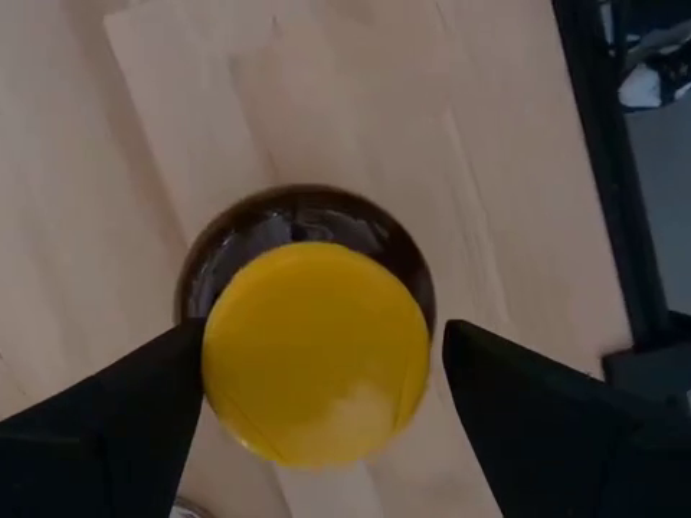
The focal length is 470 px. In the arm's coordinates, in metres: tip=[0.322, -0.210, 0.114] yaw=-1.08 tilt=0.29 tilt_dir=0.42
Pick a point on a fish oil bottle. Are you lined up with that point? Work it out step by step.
Fish oil bottle: at (314, 350)
Spot straight below the gripper: (333, 344)
Gap right in the picture ≈ -0.005 m
Gap up in the picture ≈ 0.003 m
Picture right, in the arm's axes = (cos(yaw), sin(yaw)) = (cos(-1.08), sin(-1.08)) = (0.471, -0.882)
Picture up, in the arm's axes = (-sin(yaw), cos(yaw)) = (0.882, 0.471)
Move = gap right × picture right + gap up × picture up = -0.005 × (0.471, -0.882) + 0.003 × (0.882, 0.471) = (0.000, 0.006) m
Target = tip + move = (0.322, -0.210) + (0.000, 0.006) = (0.322, -0.204) m
Distance to move = √(0.000² + 0.006²) = 0.006 m
Lined up (within 0.02 m)? 0.006 < 0.02, so yes
